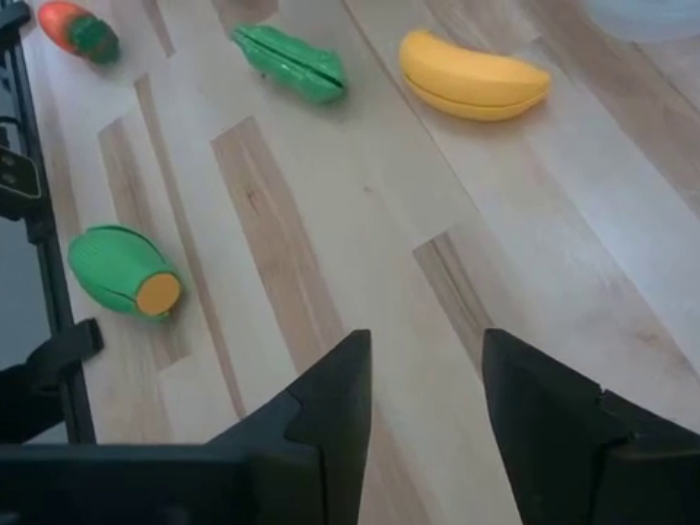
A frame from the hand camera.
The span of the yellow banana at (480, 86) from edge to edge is 35 millimeters.
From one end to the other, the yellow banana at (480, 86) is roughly 83 millimeters.
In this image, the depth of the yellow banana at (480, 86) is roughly 256 millimeters.
